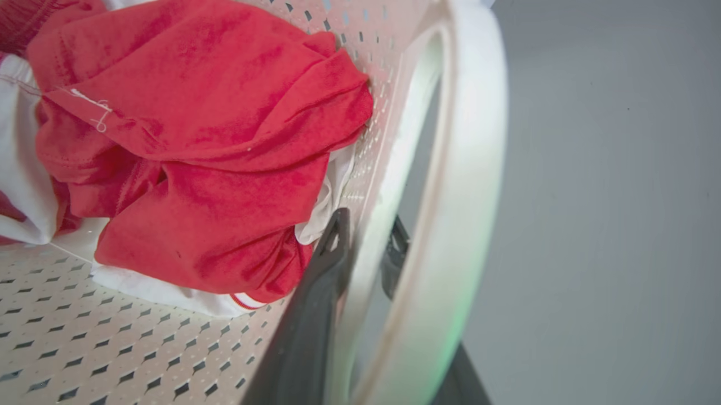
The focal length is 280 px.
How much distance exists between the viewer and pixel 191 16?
0.592ft

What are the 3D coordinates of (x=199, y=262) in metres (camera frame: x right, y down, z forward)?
(-0.094, 0.037, 0.163)

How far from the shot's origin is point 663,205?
43.6cm

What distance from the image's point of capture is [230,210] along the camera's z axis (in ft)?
0.559

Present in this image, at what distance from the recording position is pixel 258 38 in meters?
0.186

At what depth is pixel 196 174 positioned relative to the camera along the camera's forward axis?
169mm

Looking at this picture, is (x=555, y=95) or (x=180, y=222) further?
(x=555, y=95)

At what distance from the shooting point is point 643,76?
0.469 metres

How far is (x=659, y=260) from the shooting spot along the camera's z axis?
14.39 inches

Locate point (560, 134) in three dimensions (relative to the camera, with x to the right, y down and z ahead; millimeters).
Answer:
(334, -110, 452)

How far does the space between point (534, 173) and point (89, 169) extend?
1.714ft

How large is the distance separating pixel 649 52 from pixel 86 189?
0.807 metres

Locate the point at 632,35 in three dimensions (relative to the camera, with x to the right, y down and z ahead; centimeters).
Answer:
(49.8, -29.9, 47.4)

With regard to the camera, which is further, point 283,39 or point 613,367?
point 613,367

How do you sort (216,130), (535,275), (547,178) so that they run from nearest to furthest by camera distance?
1. (216,130)
2. (535,275)
3. (547,178)

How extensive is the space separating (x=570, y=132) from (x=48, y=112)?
2.013ft

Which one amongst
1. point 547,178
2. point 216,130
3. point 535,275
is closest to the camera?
point 216,130

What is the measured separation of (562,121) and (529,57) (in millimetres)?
122

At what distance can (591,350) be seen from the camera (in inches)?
14.35

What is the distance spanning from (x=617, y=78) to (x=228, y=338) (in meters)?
0.682

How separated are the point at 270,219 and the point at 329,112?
78 mm

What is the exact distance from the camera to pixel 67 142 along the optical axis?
0.515ft
